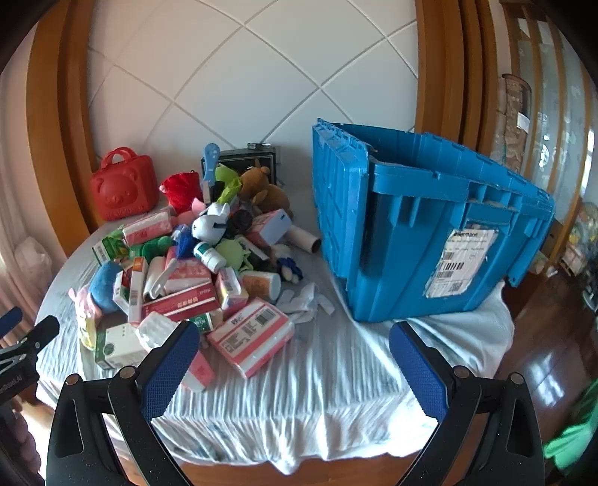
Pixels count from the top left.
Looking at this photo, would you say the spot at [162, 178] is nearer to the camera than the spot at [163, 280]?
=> No.
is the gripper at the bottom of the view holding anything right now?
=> no, its jaws are open with nothing between them.
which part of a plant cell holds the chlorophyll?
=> the chloroplasts
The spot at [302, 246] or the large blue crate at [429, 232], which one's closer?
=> The large blue crate at [429, 232].
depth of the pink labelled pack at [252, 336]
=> Around 32.1 centimeters.
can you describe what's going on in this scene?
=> a table draped in a shiny pale cloth has a messy pile of small boxes, soft toys and other bits on the left, with a big plastic crate on the right. black robot gripper parts with blue pads reach in from the bottom. behind the table there's a pale wall with brown wooden trim.
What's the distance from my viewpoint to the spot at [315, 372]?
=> Around 32.1 centimeters.
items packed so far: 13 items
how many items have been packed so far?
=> 13 items
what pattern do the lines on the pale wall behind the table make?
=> a diamond grid
